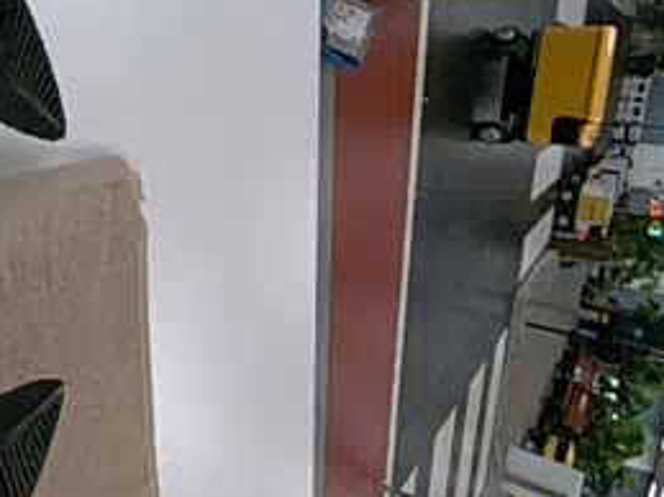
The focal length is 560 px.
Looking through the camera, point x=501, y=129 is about three hundred eighty centimetres away.
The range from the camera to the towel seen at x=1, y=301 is twenty-seven centimetres.
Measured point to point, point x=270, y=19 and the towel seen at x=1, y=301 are twenty-eight centimetres apart.
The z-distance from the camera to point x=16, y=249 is twenty-seven centimetres.
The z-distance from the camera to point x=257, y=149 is forty-four centimetres.
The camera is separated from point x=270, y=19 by forty-two centimetres.
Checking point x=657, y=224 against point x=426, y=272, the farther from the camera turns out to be point x=657, y=224.
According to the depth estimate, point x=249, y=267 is forty-six centimetres from the camera.
